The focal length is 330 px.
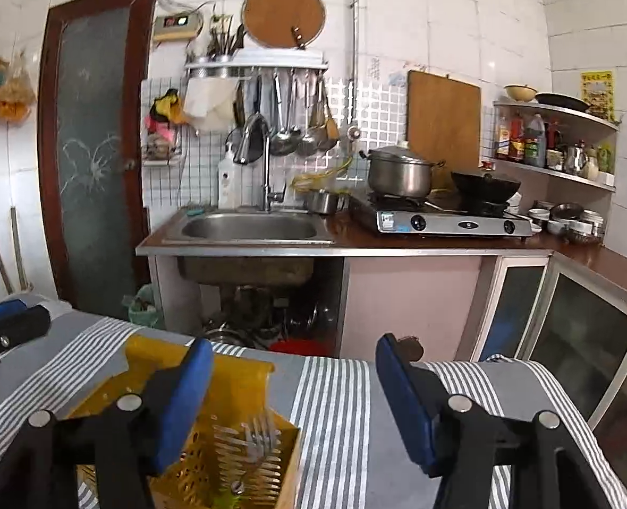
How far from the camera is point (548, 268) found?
111.9 cm

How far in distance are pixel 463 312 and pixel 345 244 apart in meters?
0.620

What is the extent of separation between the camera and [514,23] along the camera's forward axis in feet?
4.306

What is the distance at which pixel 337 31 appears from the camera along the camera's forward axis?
48.77 inches

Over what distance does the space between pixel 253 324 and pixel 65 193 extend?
118.3 centimetres

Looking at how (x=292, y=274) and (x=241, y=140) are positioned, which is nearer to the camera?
(x=292, y=274)

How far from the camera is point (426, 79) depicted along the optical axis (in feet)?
4.452

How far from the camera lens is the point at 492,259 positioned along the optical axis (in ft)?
3.549

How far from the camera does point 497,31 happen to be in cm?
132.3

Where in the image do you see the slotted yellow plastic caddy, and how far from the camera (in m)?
[232,499], 0.218 m

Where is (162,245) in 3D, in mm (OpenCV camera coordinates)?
(-438, -26, 881)

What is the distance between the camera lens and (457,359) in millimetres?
1282

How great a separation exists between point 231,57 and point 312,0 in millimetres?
472

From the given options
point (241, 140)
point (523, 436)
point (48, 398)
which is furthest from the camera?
point (241, 140)

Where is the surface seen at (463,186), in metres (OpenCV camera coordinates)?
(0.620, -0.278, 1.230)

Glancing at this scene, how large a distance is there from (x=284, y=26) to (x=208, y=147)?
0.656 metres

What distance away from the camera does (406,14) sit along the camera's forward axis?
1.247 meters
